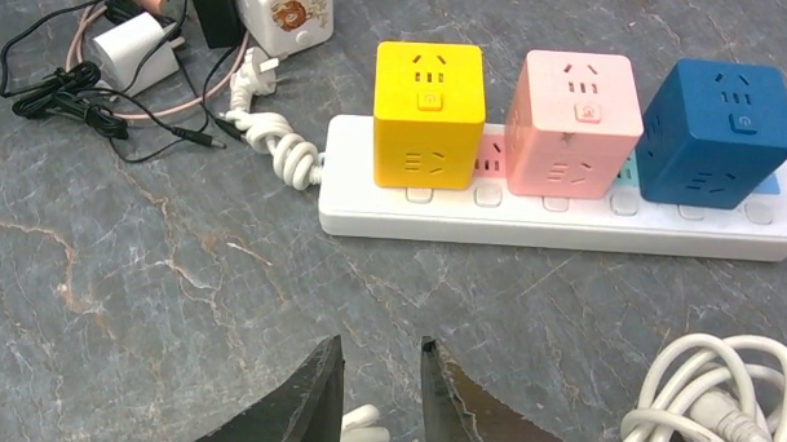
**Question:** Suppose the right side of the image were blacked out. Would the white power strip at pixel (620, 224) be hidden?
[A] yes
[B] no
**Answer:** [A] yes

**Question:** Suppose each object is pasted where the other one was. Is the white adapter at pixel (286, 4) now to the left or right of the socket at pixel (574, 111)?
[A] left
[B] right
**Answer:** [B] right

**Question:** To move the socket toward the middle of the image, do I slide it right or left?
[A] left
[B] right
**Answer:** [A] left

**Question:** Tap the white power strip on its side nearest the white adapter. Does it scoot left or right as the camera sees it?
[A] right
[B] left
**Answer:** [A] right

